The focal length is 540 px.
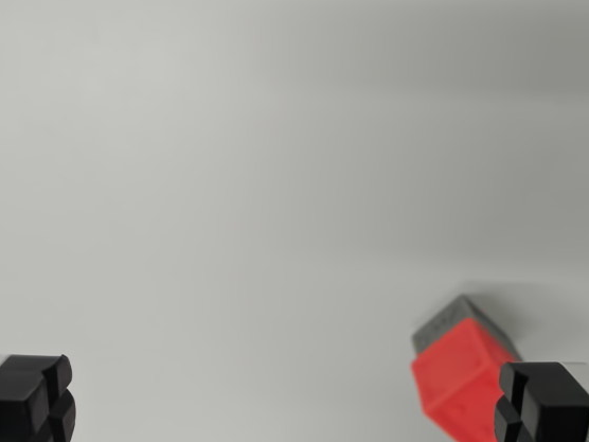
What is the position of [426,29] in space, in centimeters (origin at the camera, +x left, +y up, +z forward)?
(-8.7, 12.7, 36.0)

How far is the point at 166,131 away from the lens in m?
0.39

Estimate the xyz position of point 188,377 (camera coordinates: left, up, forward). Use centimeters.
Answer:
(9.2, -13.6, 46.2)

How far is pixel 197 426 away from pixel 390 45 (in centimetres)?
35.7

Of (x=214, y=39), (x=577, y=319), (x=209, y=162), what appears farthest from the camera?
(x=577, y=319)

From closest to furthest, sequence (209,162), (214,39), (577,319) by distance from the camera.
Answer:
(214,39), (209,162), (577,319)

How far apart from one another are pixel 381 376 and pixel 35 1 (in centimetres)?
38.3

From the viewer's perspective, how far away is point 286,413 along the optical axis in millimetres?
470

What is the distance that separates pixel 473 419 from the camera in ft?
1.11

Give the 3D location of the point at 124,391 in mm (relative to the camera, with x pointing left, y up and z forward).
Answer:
(149, -150, 470)

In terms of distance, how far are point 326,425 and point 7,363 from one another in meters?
0.40

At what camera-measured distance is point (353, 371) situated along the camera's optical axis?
0.45 m

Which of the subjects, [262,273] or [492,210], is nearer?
[492,210]

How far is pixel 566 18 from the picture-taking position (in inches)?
13.93

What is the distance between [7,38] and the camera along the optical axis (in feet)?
1.23

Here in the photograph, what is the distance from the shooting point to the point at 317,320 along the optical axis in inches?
17.25

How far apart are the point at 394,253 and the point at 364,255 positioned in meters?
0.02

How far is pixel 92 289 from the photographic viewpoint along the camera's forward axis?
17.25 inches

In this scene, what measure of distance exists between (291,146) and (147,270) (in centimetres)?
15.4

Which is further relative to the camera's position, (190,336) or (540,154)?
(190,336)

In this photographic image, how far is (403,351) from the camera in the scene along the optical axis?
17.48 inches

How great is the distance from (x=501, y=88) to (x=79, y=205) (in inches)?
12.55

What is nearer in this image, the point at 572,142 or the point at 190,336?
the point at 572,142
